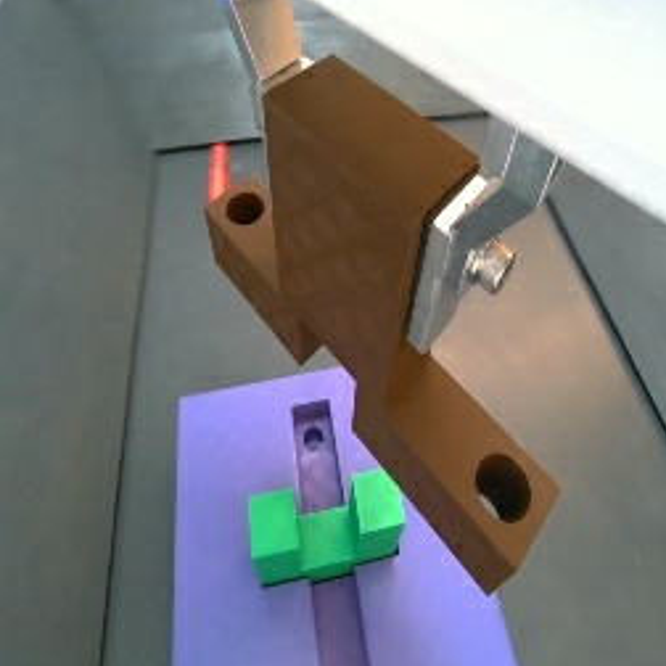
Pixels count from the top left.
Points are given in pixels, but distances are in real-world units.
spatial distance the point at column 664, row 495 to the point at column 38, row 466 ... 55.3 cm
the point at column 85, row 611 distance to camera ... 32.2 cm
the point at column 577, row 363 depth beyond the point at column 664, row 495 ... 6.6 cm
